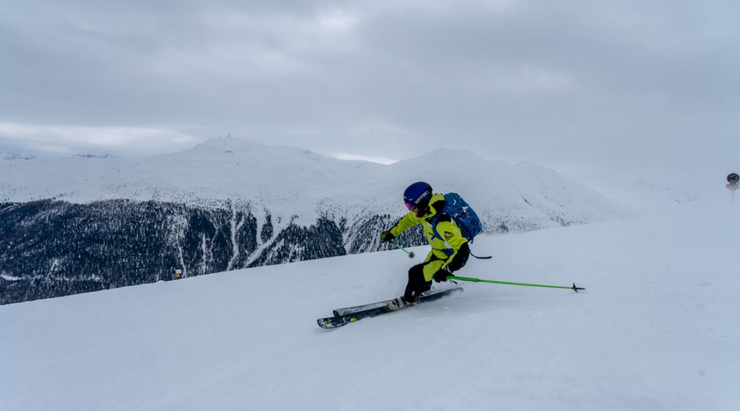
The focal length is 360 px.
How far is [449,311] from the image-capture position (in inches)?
309

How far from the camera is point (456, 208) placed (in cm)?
858

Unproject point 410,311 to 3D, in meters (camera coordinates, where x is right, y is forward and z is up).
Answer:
(0.97, 8.46, -2.52)

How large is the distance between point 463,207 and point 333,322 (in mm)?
4145

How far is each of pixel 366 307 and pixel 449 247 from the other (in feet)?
8.54

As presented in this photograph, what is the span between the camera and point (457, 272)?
12.4 metres

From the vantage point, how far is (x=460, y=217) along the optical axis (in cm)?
852

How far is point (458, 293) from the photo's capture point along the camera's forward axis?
982 centimetres

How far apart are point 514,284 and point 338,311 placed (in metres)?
4.19

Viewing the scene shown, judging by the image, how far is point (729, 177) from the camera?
71.5 ft

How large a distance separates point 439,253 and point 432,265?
39 cm

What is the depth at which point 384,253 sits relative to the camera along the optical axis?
17125mm

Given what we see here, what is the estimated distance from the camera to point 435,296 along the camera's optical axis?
9.55m

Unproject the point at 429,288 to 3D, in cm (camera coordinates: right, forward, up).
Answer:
(160, 947, -220)

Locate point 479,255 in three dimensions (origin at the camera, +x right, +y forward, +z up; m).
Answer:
(4.40, 14.30, -2.03)

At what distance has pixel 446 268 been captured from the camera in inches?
304
